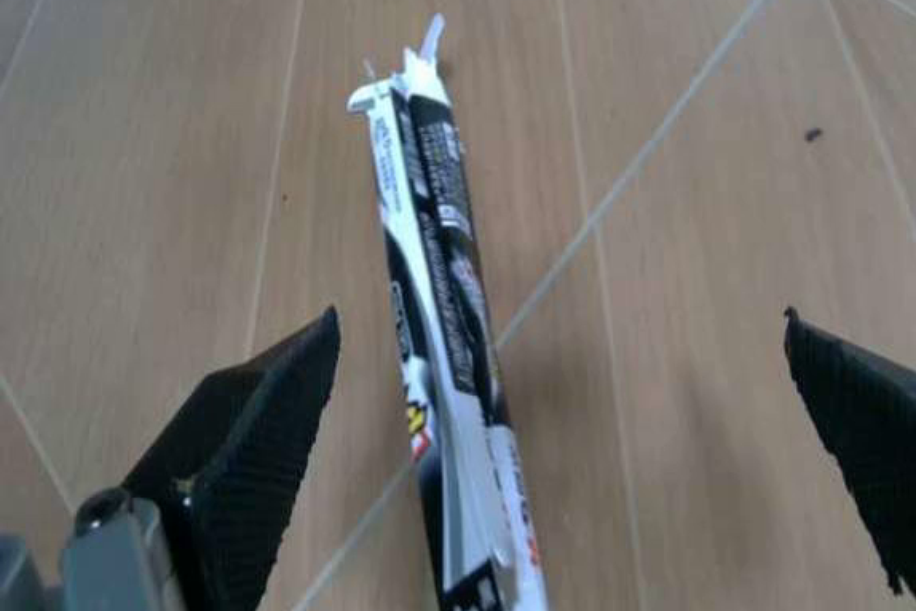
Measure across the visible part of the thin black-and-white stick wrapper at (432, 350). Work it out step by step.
Actual span ≈ 3.2 cm
Edges: (399, 356), (490, 341)
Apparent span = √((490 - 399)² + (356 - 341)²) = 92 px
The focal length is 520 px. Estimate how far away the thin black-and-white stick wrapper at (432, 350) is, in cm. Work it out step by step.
Depth = focal length · actual span / apparent span = 520 · 3.2 / 92 = 18.1 cm
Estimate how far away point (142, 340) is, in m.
0.21
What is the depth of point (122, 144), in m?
0.25
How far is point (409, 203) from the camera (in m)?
0.20
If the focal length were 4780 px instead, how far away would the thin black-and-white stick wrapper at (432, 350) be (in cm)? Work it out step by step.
Depth = focal length · actual span / apparent span = 4780 · 3.2 / 92 = 166.3 cm
